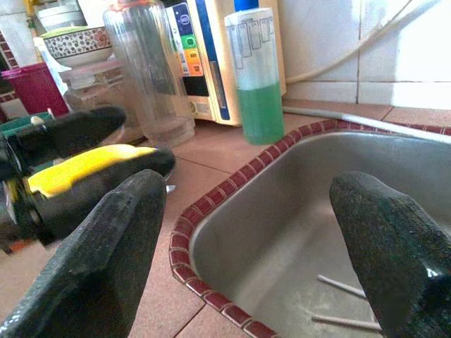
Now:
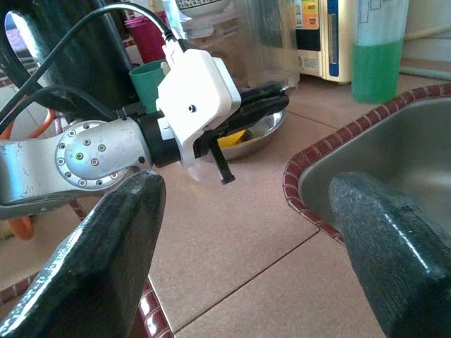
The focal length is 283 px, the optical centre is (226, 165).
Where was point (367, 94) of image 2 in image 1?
[257, 136]
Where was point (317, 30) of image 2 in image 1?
[202, 77]
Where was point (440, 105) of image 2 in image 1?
[324, 140]
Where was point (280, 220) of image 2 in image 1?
[161, 298]
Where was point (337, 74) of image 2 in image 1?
[228, 118]
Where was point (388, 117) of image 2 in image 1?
[280, 156]
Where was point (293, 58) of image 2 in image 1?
[185, 104]
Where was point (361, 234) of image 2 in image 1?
on the gripper
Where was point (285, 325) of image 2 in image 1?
out of view
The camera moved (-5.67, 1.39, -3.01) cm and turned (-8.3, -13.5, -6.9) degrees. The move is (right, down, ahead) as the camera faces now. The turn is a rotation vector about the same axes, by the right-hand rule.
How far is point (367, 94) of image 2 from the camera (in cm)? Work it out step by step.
Match in image 1: (257, 136)
Lens distortion: small
Corrected for the turn = (257, 136) rotated by (8.3, 13.5, 6.9) degrees = (336, 99)
Shift in x = 336 - 367 = -31 px
Pixels from centre = 336 - 226 = 110 px
Depth = (focal length * move right - pixels from centre * move ahead) / shift = (283 * (-5.67) - 110 * (-3.01)) / (-31) = (-1604.61 - (-331.1)) / (-31) = -1273.51 / (-31) = 41.1 cm
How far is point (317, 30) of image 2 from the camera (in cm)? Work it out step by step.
Match in image 1: (202, 77)
Lens distortion: small
Corrected for the turn = (202, 77) rotated by (8.3, 13.5, 6.9) degrees = (284, 30)
Shift in x = 284 - 317 = -33 px
Pixels from centre = 284 - 226 = 58 px
Depth = (focal length * move right - pixels from centre * move ahead) / shift = (283 * (-5.67) - 58 * (-3.01)) / (-33) = (-1604.61 - (-174.58)) / (-33) = -1430.03 / (-33) = 43.3 cm
